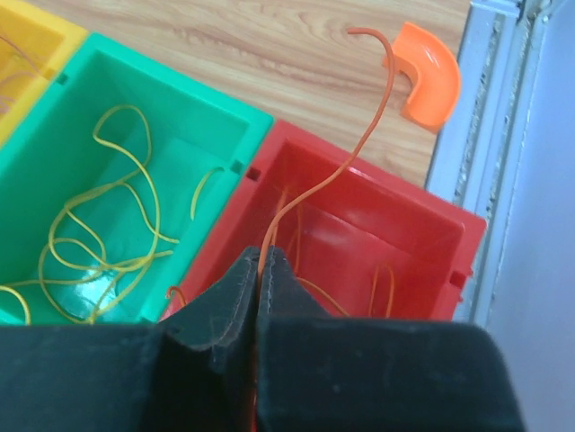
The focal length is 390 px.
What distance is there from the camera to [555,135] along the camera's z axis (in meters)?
0.291

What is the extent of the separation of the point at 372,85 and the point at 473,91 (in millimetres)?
93

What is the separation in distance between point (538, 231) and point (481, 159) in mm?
74

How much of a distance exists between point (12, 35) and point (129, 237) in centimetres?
14.9

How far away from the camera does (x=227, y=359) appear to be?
0.061 meters

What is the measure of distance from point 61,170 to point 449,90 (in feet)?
0.886

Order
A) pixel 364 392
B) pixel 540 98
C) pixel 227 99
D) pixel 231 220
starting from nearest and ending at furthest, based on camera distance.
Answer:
pixel 364 392 → pixel 231 220 → pixel 227 99 → pixel 540 98

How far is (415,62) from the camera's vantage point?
29.3 centimetres

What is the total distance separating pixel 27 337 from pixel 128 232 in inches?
9.61

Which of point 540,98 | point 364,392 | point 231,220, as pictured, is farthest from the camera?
point 540,98

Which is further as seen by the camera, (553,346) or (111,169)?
(111,169)

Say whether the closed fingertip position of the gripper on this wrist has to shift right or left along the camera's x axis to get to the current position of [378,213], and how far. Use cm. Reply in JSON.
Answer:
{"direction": "right", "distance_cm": 6.4}

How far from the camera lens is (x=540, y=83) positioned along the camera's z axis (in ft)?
1.106

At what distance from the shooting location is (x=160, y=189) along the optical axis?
0.885 feet

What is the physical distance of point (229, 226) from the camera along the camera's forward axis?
0.613ft

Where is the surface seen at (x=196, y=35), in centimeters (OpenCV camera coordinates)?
(-7.5, -14.7, 31.0)

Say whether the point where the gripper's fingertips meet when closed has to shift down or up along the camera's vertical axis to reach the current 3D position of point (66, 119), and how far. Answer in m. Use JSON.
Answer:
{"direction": "up", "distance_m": 0.072}

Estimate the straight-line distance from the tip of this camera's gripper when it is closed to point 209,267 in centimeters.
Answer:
4.2

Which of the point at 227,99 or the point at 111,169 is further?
the point at 111,169

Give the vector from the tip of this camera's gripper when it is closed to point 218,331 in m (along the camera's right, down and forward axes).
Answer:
(-0.002, 0.005, -0.075)

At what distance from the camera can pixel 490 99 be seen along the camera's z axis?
33.3 cm

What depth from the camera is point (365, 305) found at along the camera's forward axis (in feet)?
0.835

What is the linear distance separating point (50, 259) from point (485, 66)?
0.381 metres

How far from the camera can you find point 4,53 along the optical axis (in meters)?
0.262

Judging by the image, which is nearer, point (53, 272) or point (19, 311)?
point (19, 311)

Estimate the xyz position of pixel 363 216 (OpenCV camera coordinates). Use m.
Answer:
(0.047, 0.000, 0.245)

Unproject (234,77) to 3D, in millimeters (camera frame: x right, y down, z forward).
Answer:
(-42, -108, 301)
